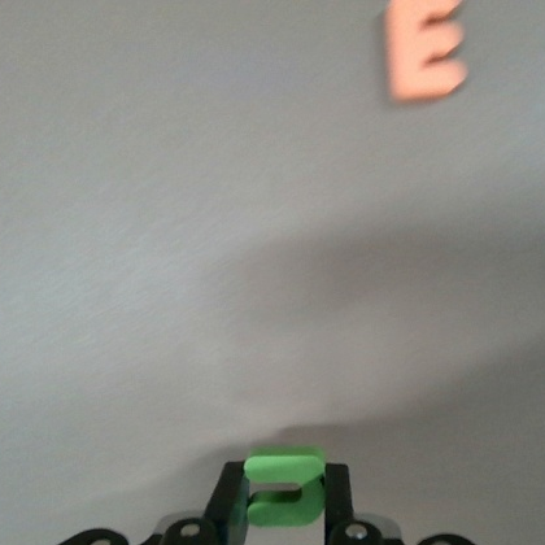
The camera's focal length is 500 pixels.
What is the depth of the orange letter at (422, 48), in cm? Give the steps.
Physical size: about 2.1 cm
Opposite edges: (389, 50), (456, 46)
Size in pixels = sqrt((456 - 389)^2 + (50 - 46)^2) = 67 px
Depth = focal length * physical size / size in pixels = 500 * 2.1 / 67 = 15.7 cm
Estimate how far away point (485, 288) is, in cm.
17.2
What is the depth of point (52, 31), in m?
0.17
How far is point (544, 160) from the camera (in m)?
0.17
